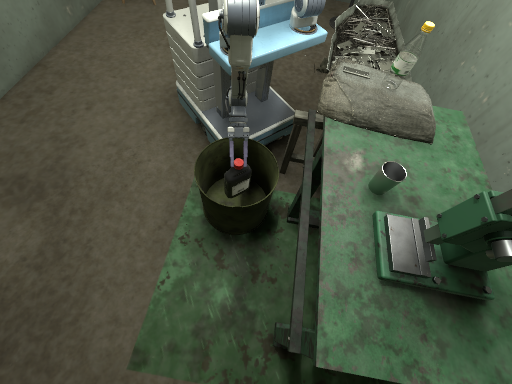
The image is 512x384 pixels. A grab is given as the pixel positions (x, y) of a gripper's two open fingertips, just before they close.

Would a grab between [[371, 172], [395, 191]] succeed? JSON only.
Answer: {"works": true}

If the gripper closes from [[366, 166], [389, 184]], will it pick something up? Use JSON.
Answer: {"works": false, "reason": "finger_hits_object"}

